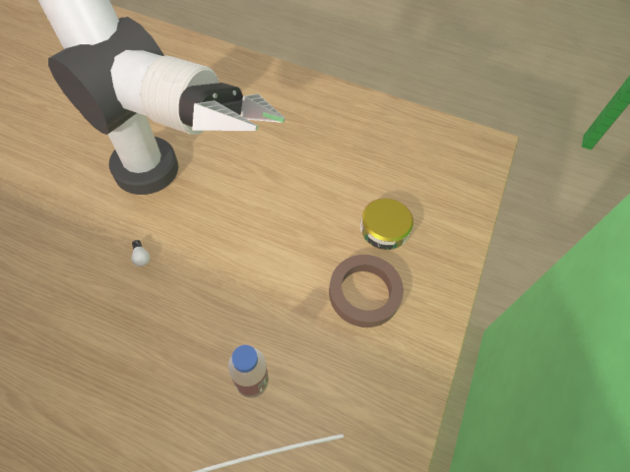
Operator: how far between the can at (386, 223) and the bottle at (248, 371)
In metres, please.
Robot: 0.331m
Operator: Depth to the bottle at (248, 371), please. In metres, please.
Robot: 0.542m
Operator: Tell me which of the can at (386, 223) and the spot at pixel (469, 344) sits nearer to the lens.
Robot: the can at (386, 223)
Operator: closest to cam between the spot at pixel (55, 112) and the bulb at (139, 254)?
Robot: the bulb at (139, 254)
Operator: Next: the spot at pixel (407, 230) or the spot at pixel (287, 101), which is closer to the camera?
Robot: the spot at pixel (407, 230)
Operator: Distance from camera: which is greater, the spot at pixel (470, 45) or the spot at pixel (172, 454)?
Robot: the spot at pixel (470, 45)
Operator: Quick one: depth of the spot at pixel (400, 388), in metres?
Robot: 0.641m
